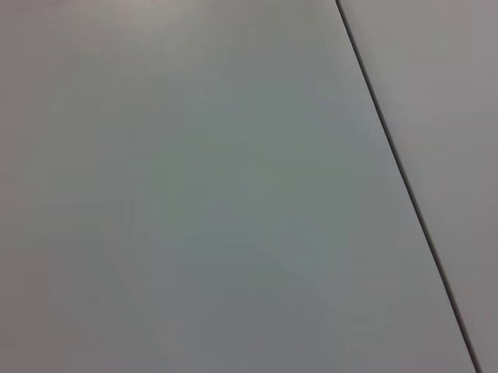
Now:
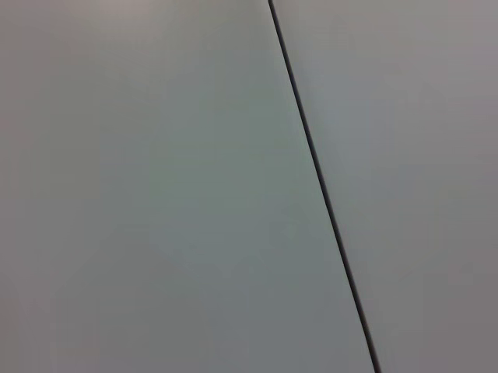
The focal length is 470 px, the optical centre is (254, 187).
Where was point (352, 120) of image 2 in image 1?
[419, 98]
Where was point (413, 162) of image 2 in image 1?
[478, 133]
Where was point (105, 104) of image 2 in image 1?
[197, 95]
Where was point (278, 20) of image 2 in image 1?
[343, 13]
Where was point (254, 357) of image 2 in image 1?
[346, 304]
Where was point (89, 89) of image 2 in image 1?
[182, 83]
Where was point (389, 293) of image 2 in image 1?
[464, 247]
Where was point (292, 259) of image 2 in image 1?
[374, 221]
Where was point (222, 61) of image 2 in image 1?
[297, 52]
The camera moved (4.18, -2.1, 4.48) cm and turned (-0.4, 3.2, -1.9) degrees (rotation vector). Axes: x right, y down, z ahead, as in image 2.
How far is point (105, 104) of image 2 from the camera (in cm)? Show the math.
Match in image 1: (197, 95)
Lens distortion: small
Without the rotation = (197, 95) rotated by (0.4, -3.2, 1.9) degrees = (173, 89)
Shift in x = 173 - 105 = 68 px
Pixels from centre = 173 - 254 = -81 px
Depth = (focal length * move right - pixels from centre * move ahead) / shift = (470 * 4.18 - (-81) * 4.48) / 68 = (1964.6 - (-362.88)) / 68 = 2327.48 / 68 = 34.2 cm
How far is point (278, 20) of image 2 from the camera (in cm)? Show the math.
Match in image 1: (343, 13)
Lens distortion: small
Without the rotation = (343, 13) rotated by (0.4, -3.2, 1.9) degrees = (322, 13)
Shift in x = 322 - 278 = 44 px
Pixels from centre = 322 - 254 = 68 px
Depth = (focal length * move right - pixels from centre * move ahead) / shift = (470 * 4.18 - 68 * 4.48) / 44 = (1964.6 - 304.64) / 44 = 1659.96 / 44 = 37.7 cm
